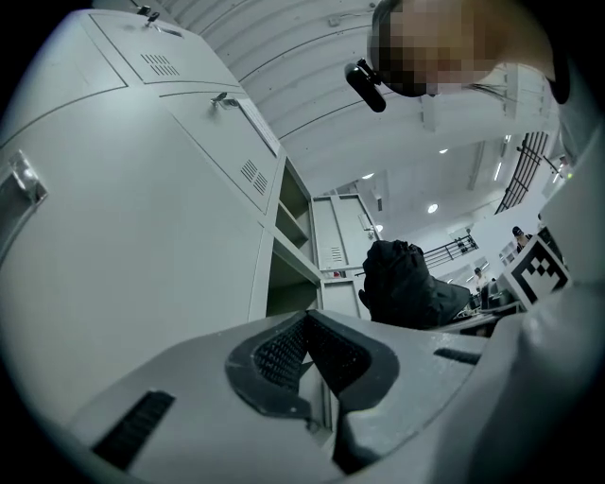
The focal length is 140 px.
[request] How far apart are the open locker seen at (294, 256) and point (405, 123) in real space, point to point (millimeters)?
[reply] 1977 mm
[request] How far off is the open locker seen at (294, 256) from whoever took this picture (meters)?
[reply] 0.326 m
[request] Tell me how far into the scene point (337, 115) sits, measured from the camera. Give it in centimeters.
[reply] 117.9 cm
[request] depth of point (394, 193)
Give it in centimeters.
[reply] 415.8 cm
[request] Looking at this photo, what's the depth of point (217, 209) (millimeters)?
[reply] 161 mm
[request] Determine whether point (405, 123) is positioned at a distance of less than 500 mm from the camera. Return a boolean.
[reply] false
